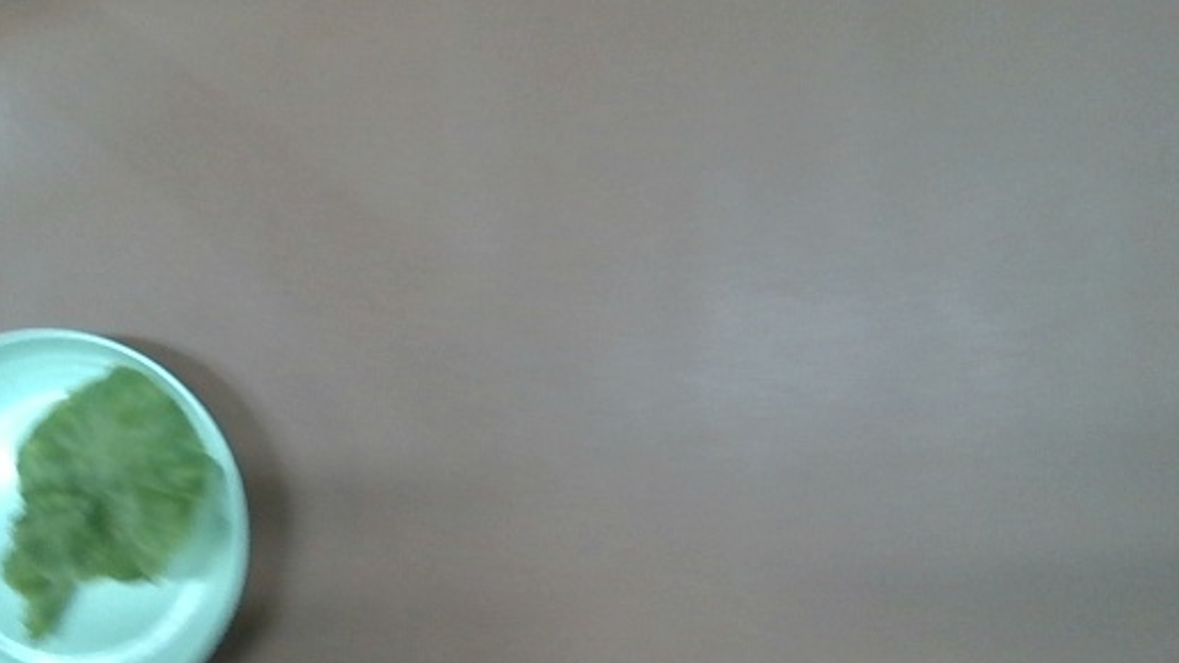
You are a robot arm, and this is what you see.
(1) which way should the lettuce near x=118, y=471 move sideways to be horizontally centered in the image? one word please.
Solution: Right.
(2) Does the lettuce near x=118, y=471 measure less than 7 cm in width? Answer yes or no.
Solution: No.
